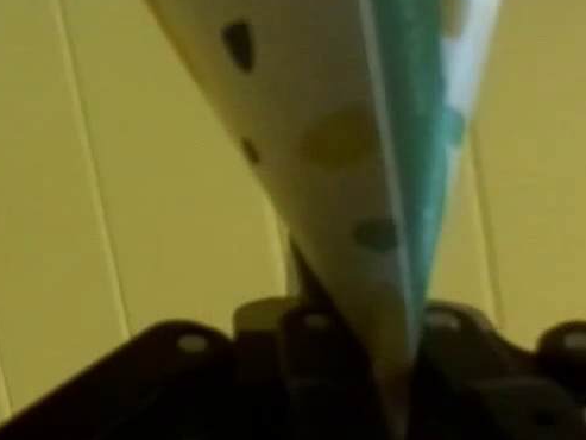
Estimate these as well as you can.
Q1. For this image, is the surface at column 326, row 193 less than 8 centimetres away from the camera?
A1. no

